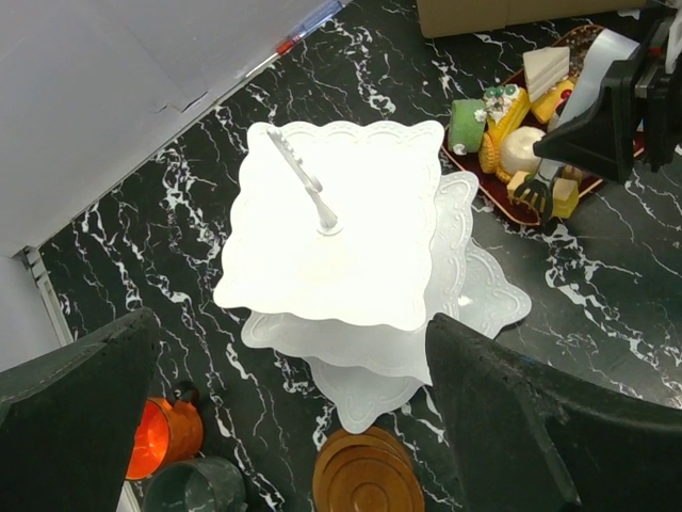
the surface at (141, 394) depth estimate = 0.126 meters
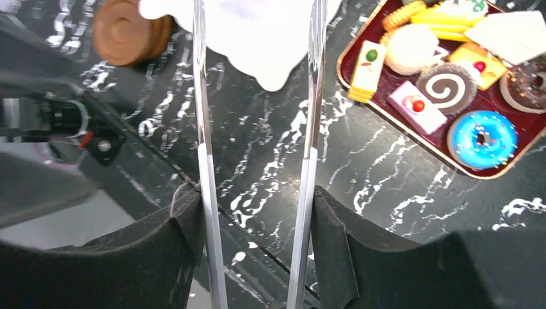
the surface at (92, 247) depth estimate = 0.065 meters
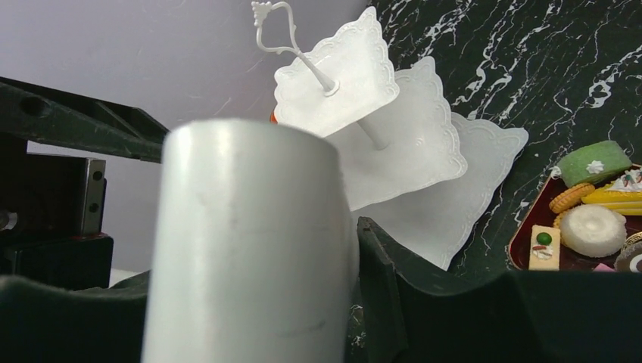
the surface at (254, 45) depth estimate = 0.758 meters
